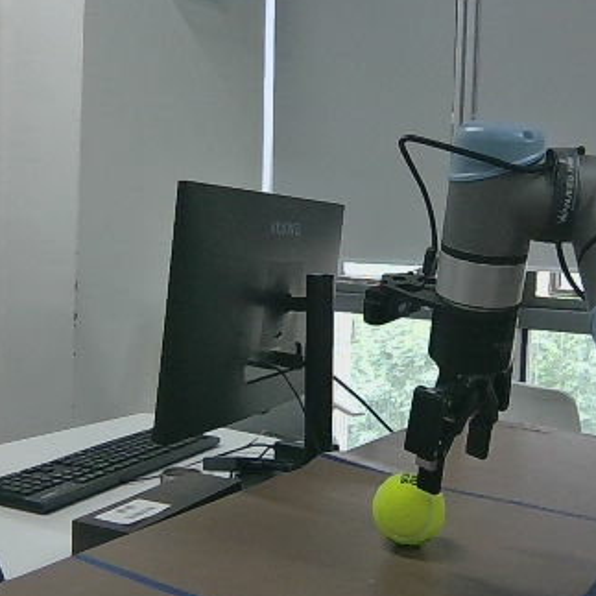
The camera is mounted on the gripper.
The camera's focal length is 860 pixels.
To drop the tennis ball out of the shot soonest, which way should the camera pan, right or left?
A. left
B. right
A. left

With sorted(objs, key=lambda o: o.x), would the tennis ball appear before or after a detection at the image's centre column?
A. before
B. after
B. after

